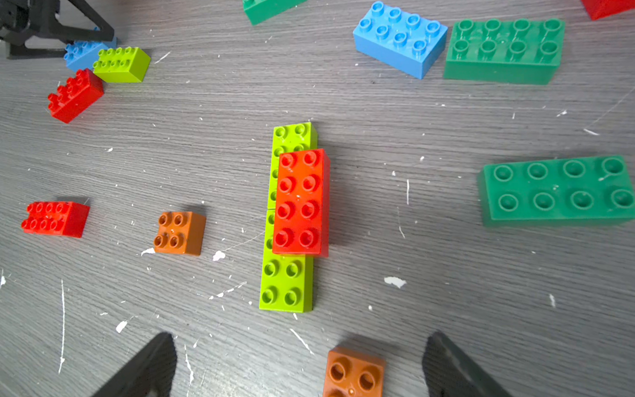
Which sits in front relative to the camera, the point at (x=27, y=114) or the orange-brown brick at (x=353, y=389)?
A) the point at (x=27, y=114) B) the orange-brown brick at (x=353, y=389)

B)

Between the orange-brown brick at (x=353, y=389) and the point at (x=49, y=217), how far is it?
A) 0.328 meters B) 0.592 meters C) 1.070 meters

A)

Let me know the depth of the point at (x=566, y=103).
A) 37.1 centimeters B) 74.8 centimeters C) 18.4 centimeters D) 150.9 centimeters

C)

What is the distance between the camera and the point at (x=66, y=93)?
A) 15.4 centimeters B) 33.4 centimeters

B)

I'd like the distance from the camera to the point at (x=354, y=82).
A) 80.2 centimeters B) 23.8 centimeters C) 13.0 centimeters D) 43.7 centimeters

B)

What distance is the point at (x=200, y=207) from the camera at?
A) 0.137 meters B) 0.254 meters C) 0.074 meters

B)

